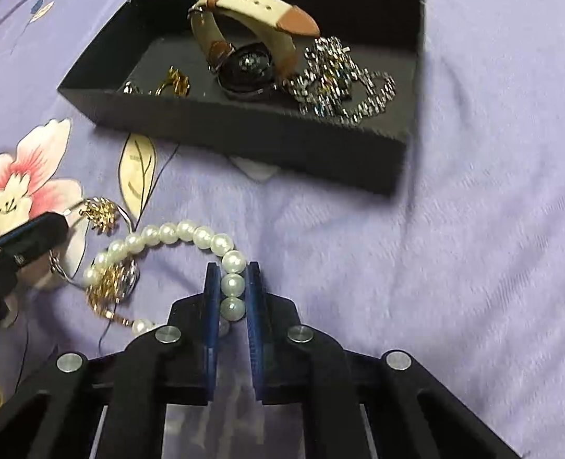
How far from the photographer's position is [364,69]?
0.486 ft

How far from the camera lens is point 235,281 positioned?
126 mm

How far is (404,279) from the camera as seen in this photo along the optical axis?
0.113m

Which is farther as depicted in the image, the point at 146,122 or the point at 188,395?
the point at 146,122

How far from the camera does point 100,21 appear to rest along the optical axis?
0.228 meters

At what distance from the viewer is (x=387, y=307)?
112 mm

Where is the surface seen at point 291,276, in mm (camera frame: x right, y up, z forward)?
(4, -18, 124)

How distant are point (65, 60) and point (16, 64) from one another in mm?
120

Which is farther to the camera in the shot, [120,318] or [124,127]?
[124,127]

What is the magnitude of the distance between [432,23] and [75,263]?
0.811 ft

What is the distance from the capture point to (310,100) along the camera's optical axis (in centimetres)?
14.7

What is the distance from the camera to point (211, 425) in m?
0.111

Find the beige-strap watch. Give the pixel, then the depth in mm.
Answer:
[245,23], 114 mm

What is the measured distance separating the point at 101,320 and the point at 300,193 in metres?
0.114

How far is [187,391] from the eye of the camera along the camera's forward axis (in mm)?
68

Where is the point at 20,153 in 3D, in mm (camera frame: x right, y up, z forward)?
(-209, 56, 190)

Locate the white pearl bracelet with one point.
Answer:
(179, 236)

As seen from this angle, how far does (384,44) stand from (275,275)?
0.134m

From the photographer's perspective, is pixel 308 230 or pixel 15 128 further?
pixel 15 128
